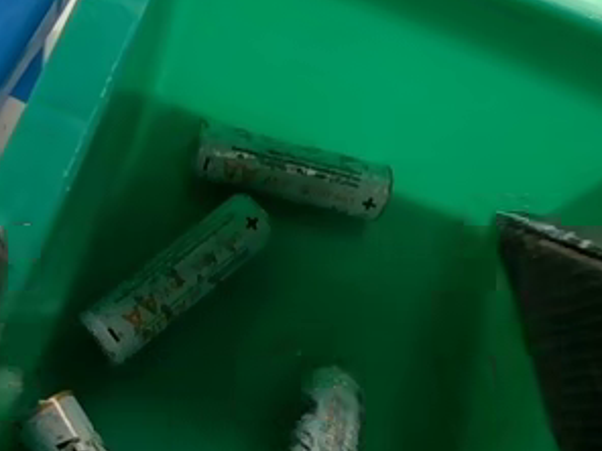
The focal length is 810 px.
Q: For this photo, is the point at (31, 145) or the point at (157, 84) closer to the camera?
A: The point at (31, 145)
Q: Where in the image do you see a green bin, and how far from the camera (in cm)?
A: (395, 11), 16.1 cm
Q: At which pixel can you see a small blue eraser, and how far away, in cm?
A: Not visible
